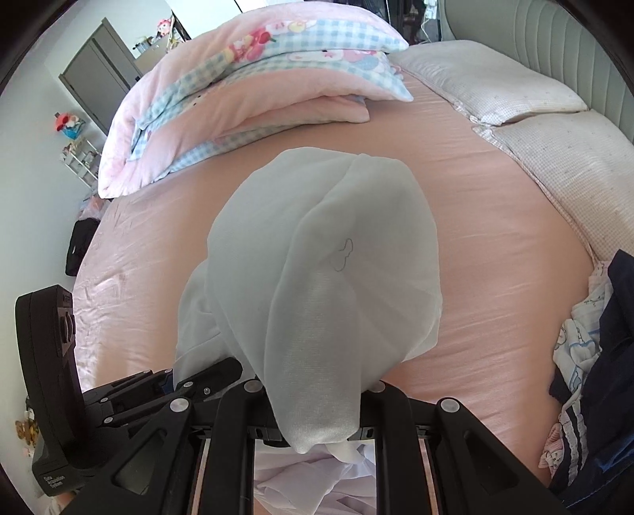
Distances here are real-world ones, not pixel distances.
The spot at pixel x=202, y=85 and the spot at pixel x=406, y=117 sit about 49.5 centimetres from each other.
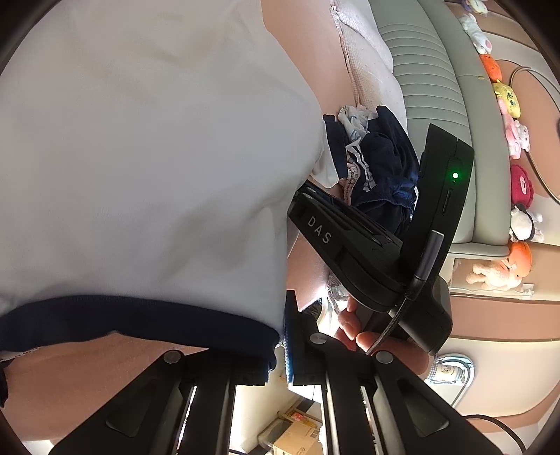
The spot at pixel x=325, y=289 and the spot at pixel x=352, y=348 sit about 14.9 centimetres from each other.
